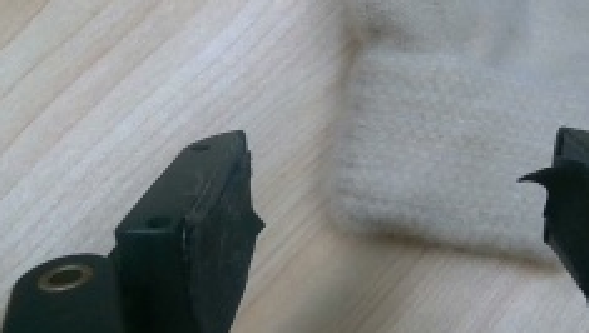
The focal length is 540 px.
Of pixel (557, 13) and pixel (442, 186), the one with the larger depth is pixel (557, 13).
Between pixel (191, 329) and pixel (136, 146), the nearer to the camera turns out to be pixel (191, 329).
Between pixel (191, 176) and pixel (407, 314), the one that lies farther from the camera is pixel (407, 314).
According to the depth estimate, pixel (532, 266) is 5.8 inches from the camera.
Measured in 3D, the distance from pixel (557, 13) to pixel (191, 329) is 6.4 inches.
